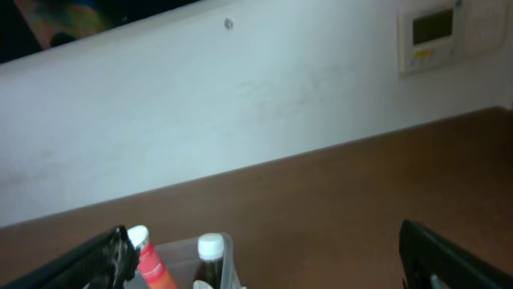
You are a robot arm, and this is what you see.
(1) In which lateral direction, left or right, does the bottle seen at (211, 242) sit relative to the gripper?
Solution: left
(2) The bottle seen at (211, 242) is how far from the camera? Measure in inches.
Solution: about 11.9 inches
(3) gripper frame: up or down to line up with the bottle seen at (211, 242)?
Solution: down
